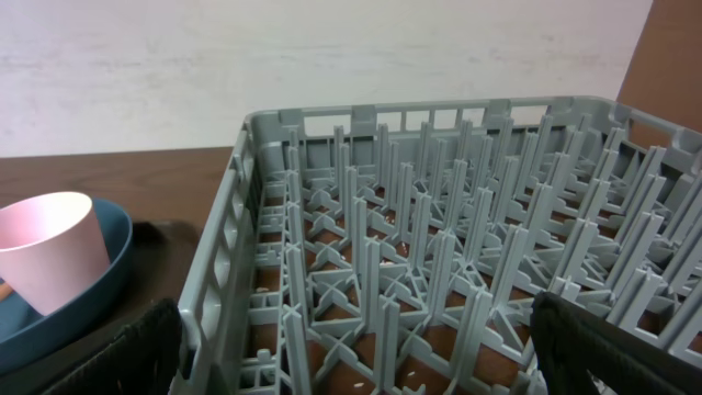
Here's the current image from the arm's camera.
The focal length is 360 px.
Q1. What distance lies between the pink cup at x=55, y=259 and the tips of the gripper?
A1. I'd put it at 26.4 cm.

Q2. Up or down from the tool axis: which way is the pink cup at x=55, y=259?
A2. It's down in the gripper's frame.

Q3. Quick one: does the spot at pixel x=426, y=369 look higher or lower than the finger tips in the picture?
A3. In the picture, the spot at pixel x=426, y=369 appears lower than the finger tips.

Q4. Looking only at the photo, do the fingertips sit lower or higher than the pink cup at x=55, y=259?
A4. The fingertips are lower in the photo.

